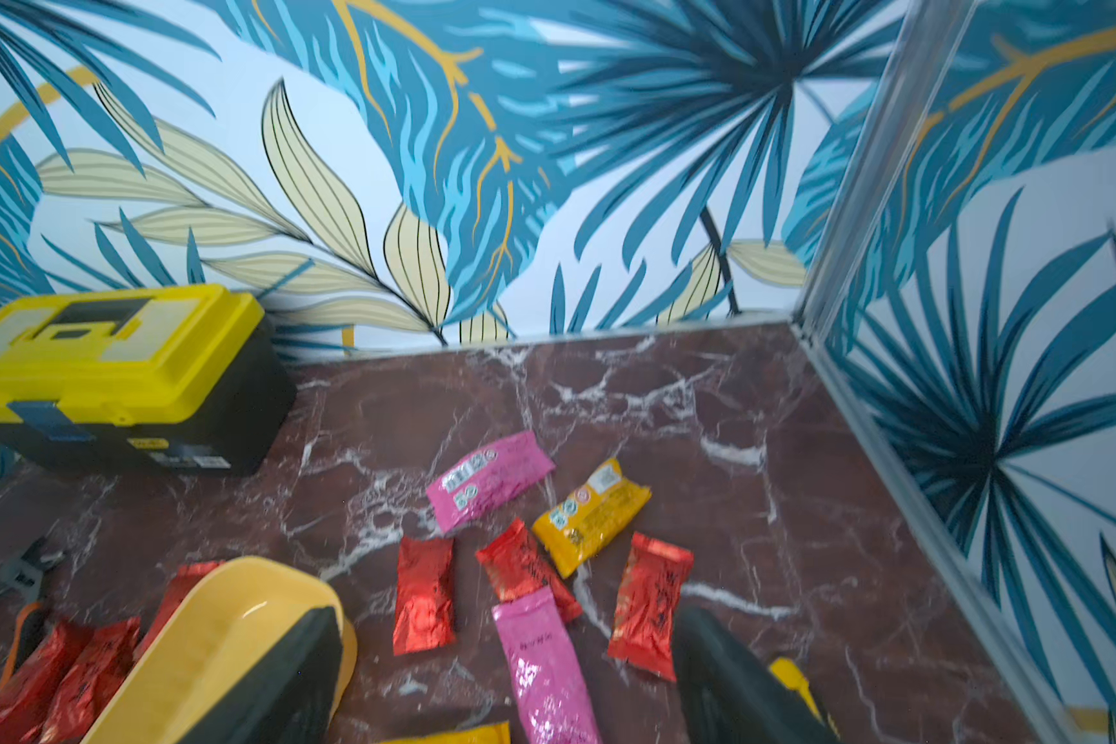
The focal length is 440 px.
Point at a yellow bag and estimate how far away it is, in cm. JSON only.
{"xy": [581, 525], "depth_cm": 35.7}
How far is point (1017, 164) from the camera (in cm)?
32.2
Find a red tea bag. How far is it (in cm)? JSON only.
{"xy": [658, 563], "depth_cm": 33.4}
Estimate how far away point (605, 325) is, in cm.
56.1
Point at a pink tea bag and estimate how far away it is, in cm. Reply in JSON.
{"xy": [551, 692], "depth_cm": 30.0}
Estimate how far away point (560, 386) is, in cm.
47.0
